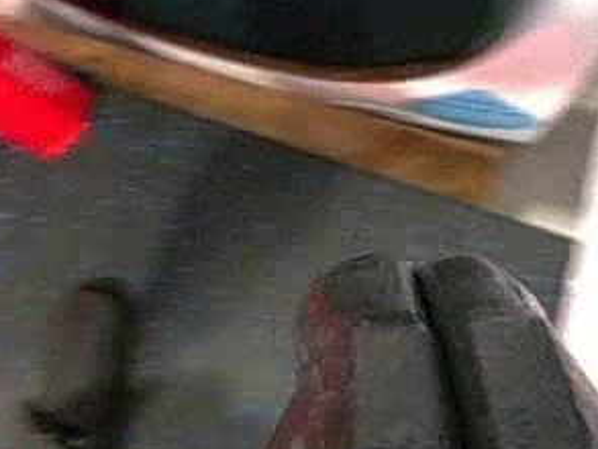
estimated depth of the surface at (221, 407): 25 inches
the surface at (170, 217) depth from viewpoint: 26 inches
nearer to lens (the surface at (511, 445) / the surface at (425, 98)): the surface at (511, 445)
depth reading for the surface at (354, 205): 26 inches
